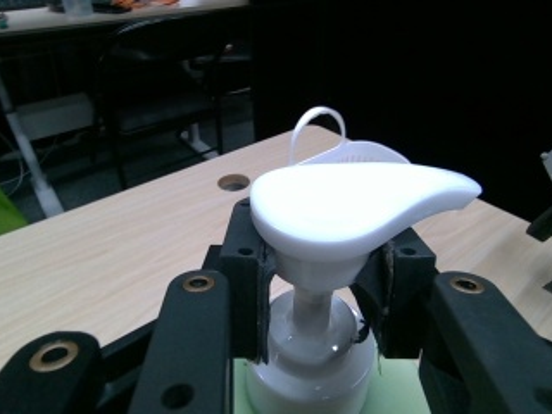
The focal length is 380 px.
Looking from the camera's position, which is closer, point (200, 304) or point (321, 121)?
point (200, 304)

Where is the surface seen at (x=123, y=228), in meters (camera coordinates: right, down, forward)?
(-0.201, 0.028, 0.492)

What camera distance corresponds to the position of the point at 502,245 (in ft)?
1.518

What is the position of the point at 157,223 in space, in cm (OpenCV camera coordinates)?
(-15.8, 2.2, 50.1)

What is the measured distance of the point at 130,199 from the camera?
54.8cm

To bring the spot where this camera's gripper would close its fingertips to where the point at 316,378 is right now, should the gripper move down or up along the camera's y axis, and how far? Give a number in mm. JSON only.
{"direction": "down", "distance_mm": 47}

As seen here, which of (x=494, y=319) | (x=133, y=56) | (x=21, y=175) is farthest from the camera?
(x=21, y=175)

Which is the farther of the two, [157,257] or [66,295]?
[157,257]

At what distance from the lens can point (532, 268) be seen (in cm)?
43.2

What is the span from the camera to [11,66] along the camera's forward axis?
1654 mm

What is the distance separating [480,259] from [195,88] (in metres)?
1.258

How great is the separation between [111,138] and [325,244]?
1.331 meters

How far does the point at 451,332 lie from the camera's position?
0.064 metres

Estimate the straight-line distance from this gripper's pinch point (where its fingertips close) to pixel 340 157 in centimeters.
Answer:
36.5

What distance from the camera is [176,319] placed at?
0.200 feet

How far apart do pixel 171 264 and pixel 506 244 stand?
0.412 m

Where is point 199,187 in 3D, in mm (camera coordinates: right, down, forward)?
(-117, -30, 573)

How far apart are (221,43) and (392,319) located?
4.479 ft

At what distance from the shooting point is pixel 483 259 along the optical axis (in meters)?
0.442

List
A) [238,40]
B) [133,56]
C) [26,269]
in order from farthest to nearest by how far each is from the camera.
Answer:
[238,40]
[133,56]
[26,269]

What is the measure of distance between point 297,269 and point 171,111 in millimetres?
1353

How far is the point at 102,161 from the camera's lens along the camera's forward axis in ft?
6.157

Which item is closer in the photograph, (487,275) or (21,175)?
(487,275)

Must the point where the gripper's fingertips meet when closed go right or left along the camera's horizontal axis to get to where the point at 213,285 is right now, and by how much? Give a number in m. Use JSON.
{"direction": "left", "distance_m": 0.022}

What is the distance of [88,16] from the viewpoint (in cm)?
109.6

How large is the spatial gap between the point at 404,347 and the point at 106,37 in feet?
3.780

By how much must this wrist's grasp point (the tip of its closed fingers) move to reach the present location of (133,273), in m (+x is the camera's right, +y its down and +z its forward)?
(-0.173, 0.068, 0.315)
